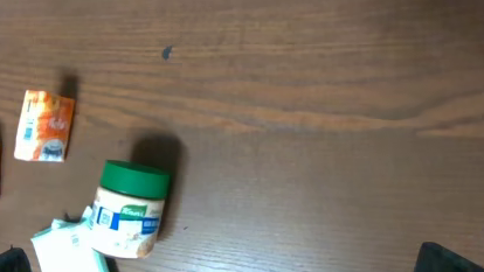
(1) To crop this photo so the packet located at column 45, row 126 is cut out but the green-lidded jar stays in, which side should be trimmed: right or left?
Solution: left
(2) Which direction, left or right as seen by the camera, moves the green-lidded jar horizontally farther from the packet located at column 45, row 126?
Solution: right
